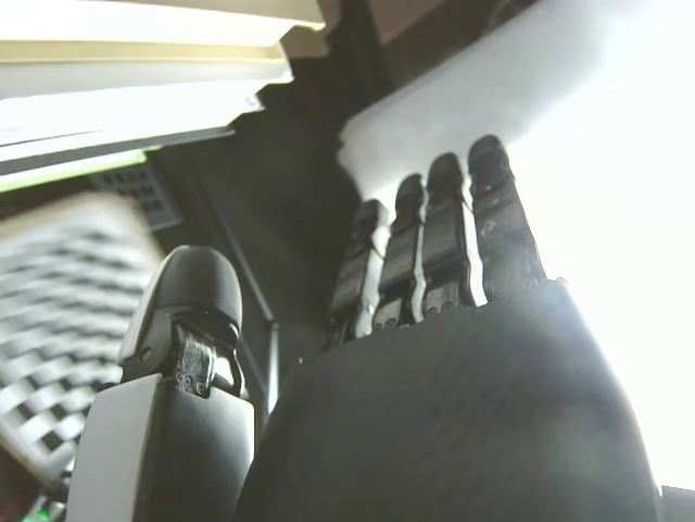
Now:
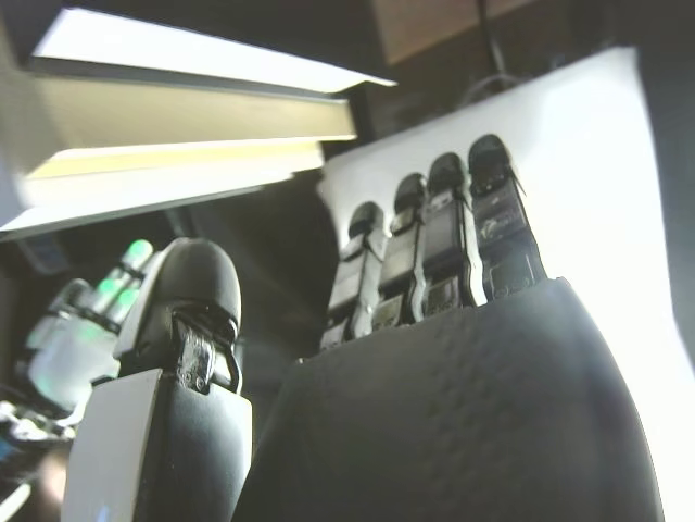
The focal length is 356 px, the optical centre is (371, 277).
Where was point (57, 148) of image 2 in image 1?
out of view
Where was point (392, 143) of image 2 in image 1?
[411, 90]
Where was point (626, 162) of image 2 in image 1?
out of view
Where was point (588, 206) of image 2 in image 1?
[653, 129]
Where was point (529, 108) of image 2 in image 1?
[569, 17]
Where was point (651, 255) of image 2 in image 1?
out of view
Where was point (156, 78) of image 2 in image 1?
out of view
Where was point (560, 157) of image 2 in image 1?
[614, 72]
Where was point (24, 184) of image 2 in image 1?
out of view
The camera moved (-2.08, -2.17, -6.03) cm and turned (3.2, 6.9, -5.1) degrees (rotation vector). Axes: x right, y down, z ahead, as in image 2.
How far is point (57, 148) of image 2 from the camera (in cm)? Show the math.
Same point in image 1: out of view, so can't triangulate
Depth by eye ≈ 10.2 cm
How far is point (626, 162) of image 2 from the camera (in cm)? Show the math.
Same point in image 1: out of view, so can't triangulate
Depth by eye ≈ 51.6 cm
